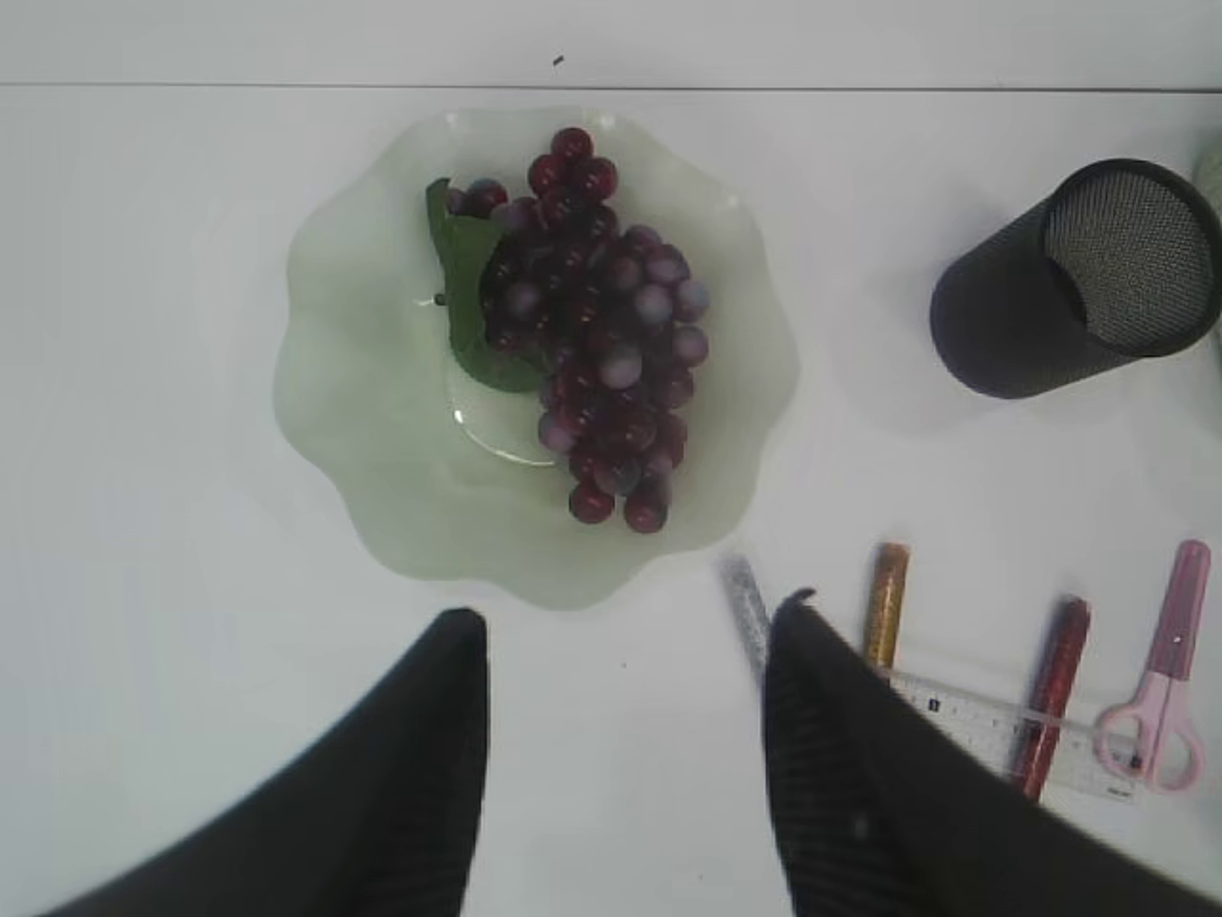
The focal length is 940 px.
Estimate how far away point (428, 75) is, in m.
0.466
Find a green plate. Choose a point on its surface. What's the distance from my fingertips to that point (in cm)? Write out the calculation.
Where the fingertips would meet: at (628, 675), depth ≈ 12.0 cm
Green plate: at (342, 419), depth ≈ 39.8 cm
Ahead = object depth - fingertip depth = 39.8 - 12.0 = 27.8 cm
Right of the fingertips ≈ -11.6 cm
Down from the fingertips ≈ -3.5 cm
Straight-line distance = sqrt(ahead^2 + right^2 + down^2) = sqrt(27.8^2 + (-11.6)^2 + (-3.5)^2) = 30.3 cm
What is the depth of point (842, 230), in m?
0.475
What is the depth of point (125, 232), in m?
0.440
